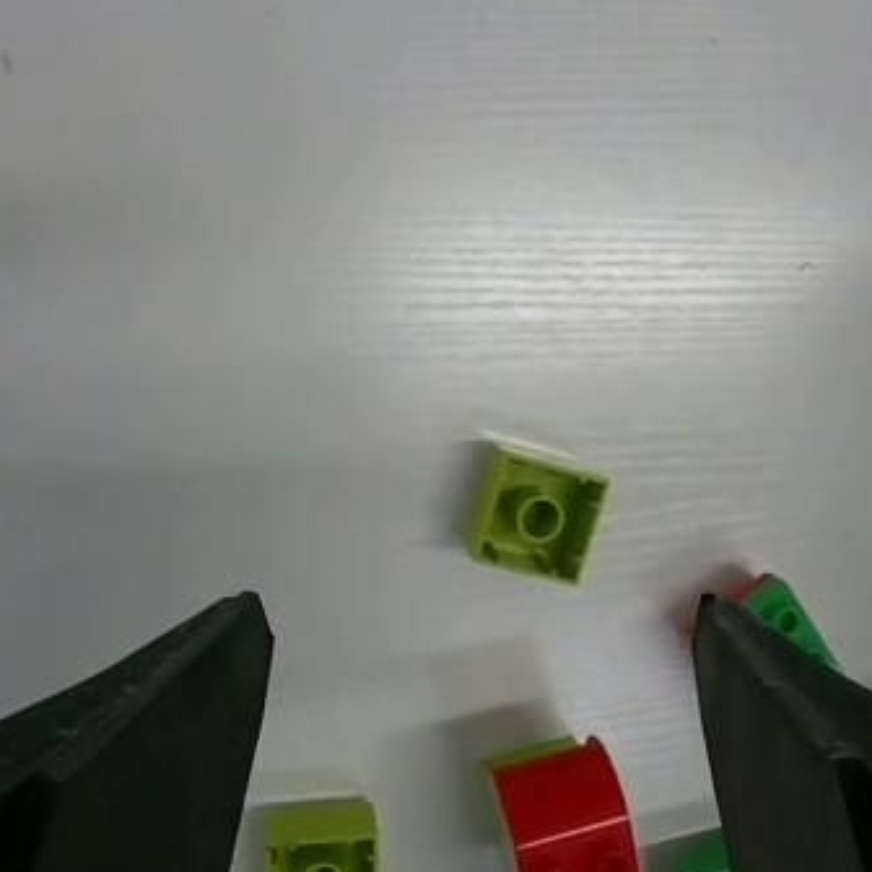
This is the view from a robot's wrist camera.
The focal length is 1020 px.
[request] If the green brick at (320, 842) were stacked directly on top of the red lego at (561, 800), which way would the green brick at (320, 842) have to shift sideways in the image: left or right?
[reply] right
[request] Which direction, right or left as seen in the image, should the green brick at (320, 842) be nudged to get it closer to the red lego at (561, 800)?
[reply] right
